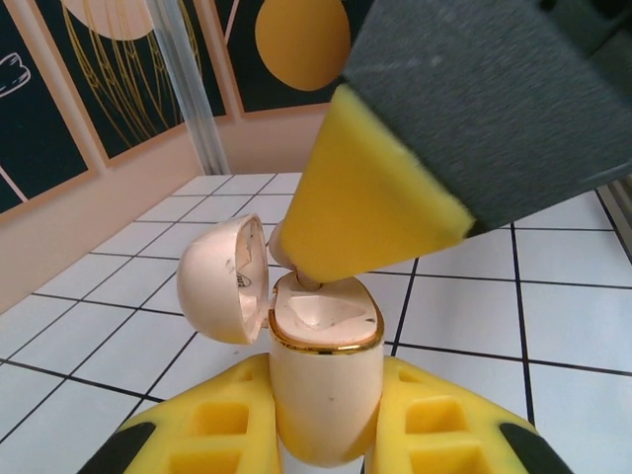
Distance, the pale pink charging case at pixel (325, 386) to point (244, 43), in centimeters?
Approximately 77.0cm.
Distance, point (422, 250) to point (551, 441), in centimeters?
Approximately 25.1cm.
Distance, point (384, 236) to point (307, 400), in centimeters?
Approximately 3.2cm.
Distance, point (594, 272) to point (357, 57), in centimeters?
Approximately 40.3cm.
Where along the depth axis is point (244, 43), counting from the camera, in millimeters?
That's 718mm.
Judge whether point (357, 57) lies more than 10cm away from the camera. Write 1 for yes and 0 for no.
0
